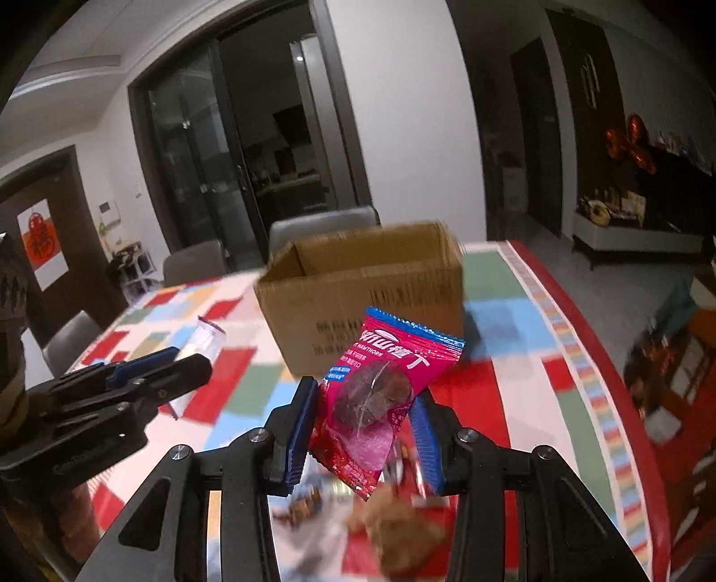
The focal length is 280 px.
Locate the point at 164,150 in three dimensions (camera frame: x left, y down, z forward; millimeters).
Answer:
(1448, -1157, 1376)

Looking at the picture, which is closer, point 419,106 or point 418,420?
point 418,420

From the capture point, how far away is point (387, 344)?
0.12 meters

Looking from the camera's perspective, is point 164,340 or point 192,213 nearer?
point 164,340

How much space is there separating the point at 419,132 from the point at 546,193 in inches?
84.16

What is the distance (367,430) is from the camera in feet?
0.33

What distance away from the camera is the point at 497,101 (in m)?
2.39

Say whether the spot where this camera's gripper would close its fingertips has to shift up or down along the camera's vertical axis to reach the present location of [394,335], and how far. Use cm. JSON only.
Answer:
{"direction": "up", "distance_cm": 2.4}

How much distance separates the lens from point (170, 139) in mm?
1329

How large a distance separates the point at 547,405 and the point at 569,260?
2.26m

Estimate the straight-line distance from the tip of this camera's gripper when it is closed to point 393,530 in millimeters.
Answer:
139

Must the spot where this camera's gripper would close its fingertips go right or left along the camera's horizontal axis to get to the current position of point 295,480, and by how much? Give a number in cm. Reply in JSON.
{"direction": "left", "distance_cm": 2.1}

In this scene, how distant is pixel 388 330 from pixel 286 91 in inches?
152.20

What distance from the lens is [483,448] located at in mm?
70

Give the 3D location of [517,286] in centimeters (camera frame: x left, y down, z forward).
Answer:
(-29.0, -4.2, 46.0)

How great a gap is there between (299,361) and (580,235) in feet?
8.08

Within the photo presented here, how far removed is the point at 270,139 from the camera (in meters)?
3.15

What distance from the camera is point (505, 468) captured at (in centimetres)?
6.3

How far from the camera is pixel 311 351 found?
13.41 inches

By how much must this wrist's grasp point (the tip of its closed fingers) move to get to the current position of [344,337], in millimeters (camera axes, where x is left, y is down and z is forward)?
(21, -3, 189)

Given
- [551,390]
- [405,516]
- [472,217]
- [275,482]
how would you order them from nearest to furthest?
1. [275,482]
2. [405,516]
3. [551,390]
4. [472,217]

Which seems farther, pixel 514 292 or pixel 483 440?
pixel 514 292

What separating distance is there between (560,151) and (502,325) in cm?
259.8

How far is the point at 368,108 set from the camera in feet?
3.58

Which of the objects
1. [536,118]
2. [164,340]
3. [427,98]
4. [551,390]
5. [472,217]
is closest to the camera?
[551,390]

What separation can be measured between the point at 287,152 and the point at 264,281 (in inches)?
151.41

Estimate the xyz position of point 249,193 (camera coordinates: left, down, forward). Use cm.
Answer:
(69.8, -71.4, 151.2)
